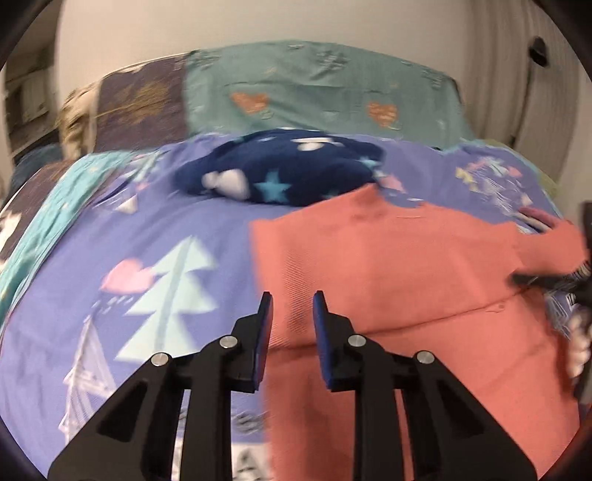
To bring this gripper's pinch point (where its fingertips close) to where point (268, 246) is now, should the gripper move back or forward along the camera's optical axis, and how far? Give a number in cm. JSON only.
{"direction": "forward", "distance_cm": 10.2}

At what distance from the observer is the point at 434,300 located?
190mm

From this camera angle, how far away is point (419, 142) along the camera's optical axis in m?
0.885

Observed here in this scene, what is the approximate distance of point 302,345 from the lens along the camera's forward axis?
0.509ft

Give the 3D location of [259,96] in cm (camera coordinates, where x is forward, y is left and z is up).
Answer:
(78.8, 13.7, 59.1)

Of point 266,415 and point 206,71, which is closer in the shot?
point 266,415

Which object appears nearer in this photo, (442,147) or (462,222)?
(462,222)

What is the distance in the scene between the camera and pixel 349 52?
2.477ft

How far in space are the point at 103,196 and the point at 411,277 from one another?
581 mm

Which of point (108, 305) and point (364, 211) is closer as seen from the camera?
point (108, 305)

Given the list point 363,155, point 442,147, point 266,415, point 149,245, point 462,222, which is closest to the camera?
point 266,415

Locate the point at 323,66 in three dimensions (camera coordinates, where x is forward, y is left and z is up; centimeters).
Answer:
(76.6, -13.2, 75.7)

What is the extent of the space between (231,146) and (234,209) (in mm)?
160

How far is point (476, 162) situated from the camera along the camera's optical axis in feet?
1.990

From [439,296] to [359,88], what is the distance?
0.970 metres

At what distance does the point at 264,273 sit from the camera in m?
0.205

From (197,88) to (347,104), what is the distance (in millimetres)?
651

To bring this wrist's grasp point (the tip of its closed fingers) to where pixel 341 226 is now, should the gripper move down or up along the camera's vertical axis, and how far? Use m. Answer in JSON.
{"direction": "up", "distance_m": 0.052}

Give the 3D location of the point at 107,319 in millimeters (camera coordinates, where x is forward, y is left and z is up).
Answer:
(163, 188, -80)

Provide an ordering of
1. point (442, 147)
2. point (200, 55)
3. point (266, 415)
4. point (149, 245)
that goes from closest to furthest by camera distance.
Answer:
1. point (266, 415)
2. point (149, 245)
3. point (200, 55)
4. point (442, 147)

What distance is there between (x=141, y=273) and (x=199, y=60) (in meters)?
1.005

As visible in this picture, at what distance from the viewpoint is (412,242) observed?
0.254m

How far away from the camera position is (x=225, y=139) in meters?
0.576

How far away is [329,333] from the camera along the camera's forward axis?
84mm

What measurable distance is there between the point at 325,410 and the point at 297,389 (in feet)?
0.081

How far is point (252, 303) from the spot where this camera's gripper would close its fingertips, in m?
0.075

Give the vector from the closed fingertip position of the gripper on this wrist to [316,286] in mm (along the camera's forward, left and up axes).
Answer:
(69, -21, -6)
